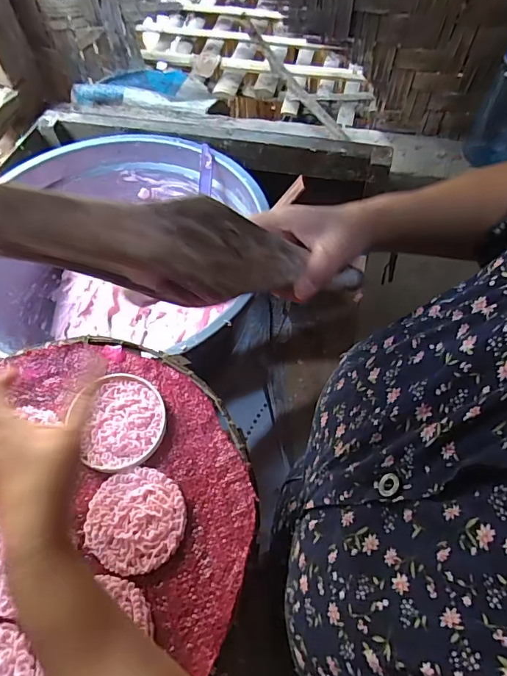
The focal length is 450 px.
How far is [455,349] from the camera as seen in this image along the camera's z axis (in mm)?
260

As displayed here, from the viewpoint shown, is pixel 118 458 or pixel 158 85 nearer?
pixel 118 458

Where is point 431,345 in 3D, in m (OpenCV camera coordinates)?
(0.112, 0.005, 0.280)

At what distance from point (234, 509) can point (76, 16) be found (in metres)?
0.843

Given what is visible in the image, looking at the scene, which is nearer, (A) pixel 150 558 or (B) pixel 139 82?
(A) pixel 150 558

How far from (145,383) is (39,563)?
19.5 centimetres

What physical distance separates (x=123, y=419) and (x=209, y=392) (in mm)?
80

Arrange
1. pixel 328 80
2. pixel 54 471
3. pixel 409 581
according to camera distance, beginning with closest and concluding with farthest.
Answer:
pixel 409 581
pixel 54 471
pixel 328 80

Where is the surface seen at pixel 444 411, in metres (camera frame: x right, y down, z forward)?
(0.110, 0.042, 0.255)

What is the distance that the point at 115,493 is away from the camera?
0.369m

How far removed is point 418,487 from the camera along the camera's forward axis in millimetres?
246

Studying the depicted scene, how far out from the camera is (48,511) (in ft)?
0.823

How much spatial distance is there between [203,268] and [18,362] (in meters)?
0.265

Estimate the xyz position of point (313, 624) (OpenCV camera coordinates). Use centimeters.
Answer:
(3.6, 17.1, 26.3)

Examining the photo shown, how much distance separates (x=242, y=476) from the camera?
37.1 cm

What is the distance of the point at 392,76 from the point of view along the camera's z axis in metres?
0.712

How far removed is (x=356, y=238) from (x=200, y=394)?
194mm

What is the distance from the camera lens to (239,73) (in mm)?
844

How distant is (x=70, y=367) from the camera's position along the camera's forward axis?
0.432m

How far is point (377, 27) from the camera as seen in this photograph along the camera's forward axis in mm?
661

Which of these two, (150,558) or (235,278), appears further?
(150,558)

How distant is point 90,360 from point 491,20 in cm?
68.3

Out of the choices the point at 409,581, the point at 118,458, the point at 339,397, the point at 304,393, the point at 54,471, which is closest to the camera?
the point at 409,581
